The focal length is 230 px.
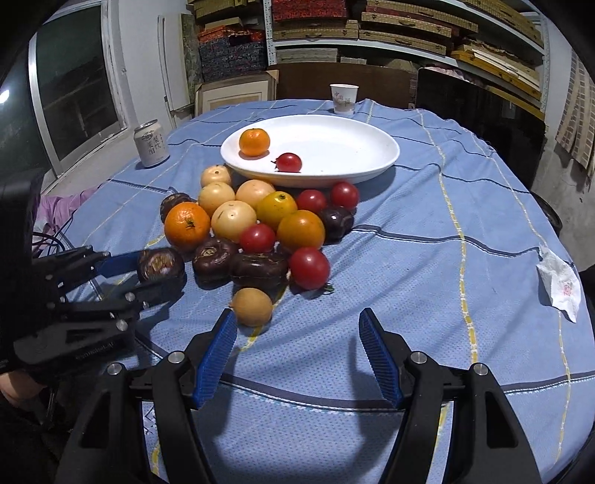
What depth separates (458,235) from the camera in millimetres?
196

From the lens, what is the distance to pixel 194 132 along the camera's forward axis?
478 millimetres

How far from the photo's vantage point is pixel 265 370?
0.12 m

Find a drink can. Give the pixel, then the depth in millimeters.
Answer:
(151, 145), 341 millimeters

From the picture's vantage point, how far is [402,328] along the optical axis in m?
0.14

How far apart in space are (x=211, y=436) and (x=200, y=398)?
0.07 metres

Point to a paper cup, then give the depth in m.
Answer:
(344, 98), 0.480 m

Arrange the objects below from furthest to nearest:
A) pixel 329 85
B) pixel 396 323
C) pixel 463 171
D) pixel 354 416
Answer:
pixel 329 85 → pixel 463 171 → pixel 396 323 → pixel 354 416

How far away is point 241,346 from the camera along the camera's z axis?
140 millimetres

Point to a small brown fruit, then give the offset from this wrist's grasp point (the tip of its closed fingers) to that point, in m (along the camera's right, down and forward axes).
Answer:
(252, 307), offset (-0.030, -0.003, 0.009)

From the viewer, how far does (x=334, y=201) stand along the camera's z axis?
0.732 ft

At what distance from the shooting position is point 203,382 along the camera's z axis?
0.218 ft

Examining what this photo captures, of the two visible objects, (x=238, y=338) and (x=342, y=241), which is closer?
(x=238, y=338)

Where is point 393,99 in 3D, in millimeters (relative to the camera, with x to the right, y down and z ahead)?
(562, -918, 1055)

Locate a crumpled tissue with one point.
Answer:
[562, 285]

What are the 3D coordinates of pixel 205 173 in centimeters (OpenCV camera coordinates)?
(-11.4, -9.9, 25.3)

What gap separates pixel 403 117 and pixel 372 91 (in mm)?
807

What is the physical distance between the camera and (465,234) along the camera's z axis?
198mm

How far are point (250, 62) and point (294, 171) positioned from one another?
1.56m

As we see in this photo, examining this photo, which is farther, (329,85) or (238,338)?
(329,85)

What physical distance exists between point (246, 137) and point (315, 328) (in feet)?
0.91
